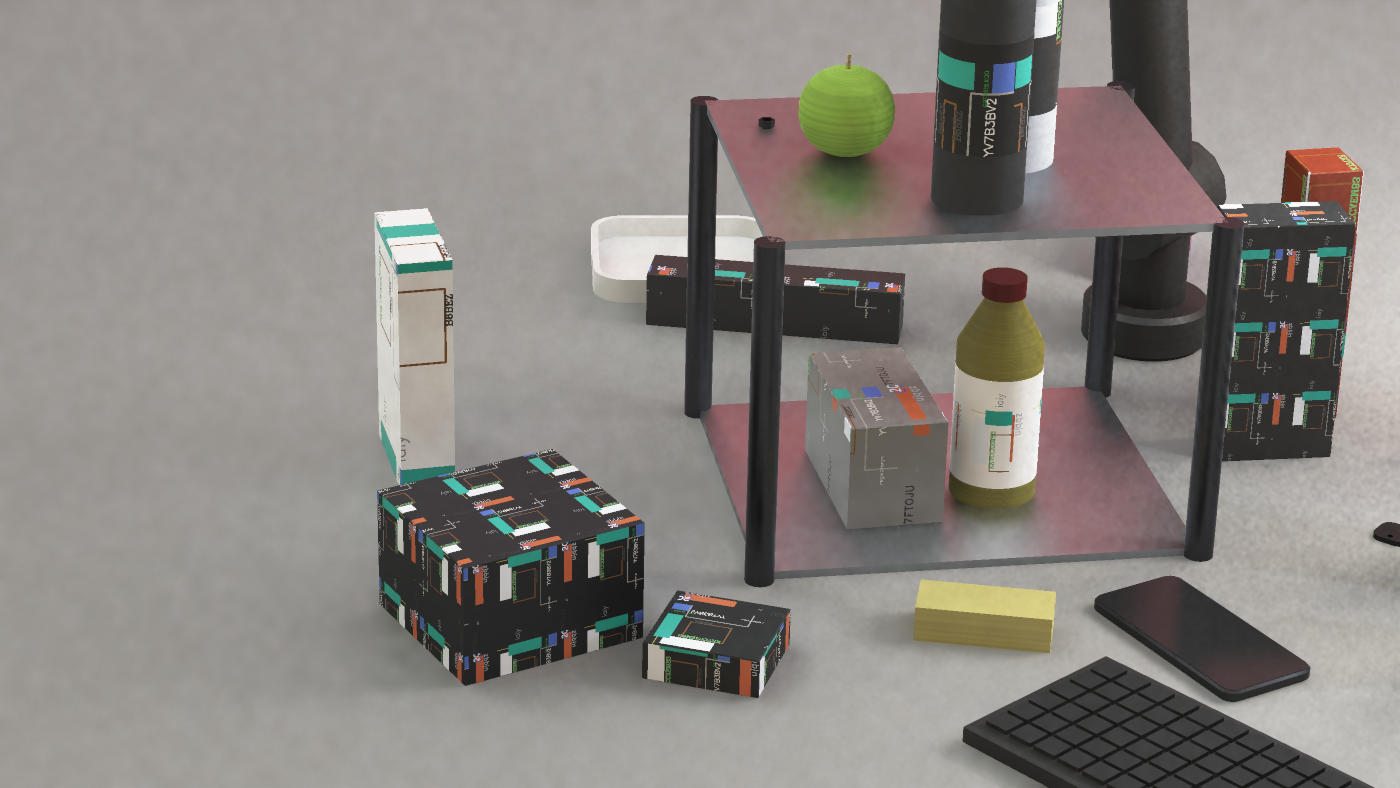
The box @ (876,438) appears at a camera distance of 225 cm.
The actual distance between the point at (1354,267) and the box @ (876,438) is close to 64 cm.
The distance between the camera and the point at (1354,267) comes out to 273 cm.
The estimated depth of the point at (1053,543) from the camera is 227 cm.
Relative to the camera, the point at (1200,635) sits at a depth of 215 cm.
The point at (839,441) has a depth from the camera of 228 cm.
